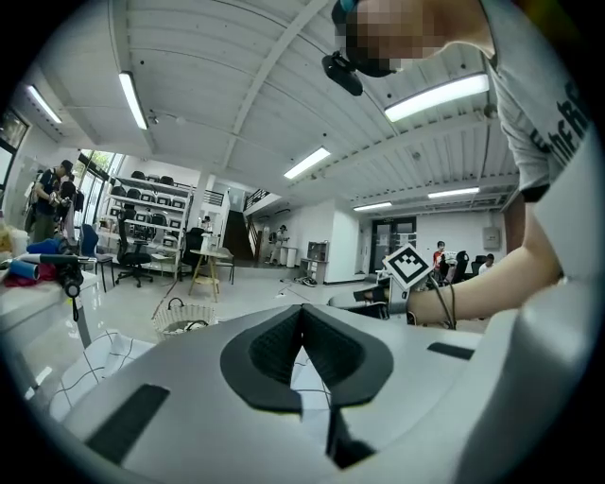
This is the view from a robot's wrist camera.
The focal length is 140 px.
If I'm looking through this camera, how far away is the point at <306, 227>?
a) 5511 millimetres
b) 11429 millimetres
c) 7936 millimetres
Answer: a) 5511 millimetres
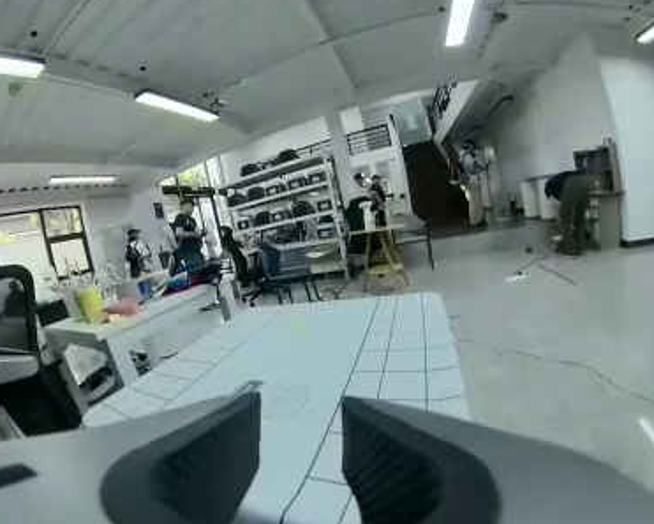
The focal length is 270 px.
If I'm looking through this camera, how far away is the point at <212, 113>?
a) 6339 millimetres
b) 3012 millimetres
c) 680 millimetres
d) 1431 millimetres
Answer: b) 3012 millimetres
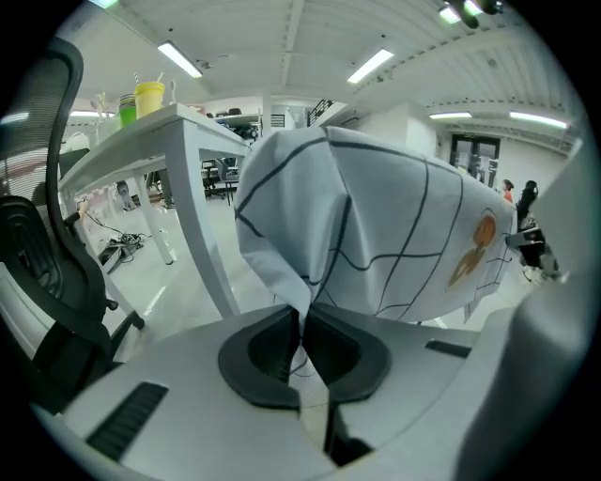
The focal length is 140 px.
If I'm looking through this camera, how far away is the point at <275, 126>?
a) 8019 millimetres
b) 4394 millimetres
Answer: a) 8019 millimetres
